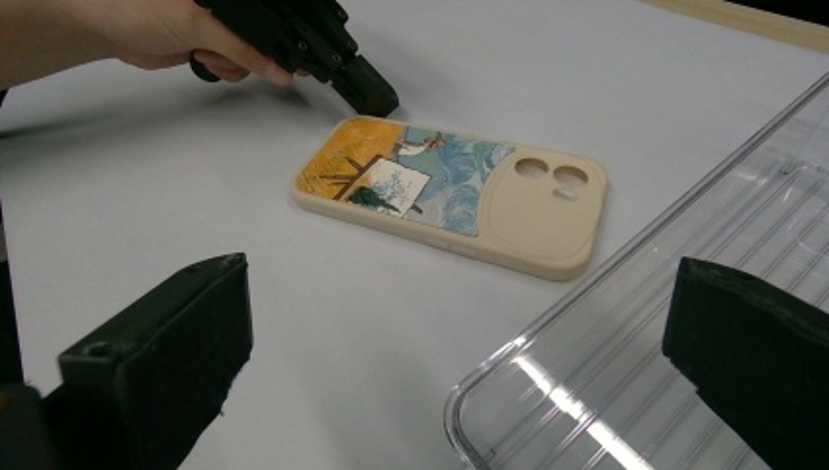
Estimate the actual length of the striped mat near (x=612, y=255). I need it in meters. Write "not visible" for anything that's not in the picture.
not visible

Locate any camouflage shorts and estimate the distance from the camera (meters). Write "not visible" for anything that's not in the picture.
not visible

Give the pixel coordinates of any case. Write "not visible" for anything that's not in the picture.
(x=450, y=192)

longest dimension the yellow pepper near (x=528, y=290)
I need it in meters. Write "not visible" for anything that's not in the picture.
not visible

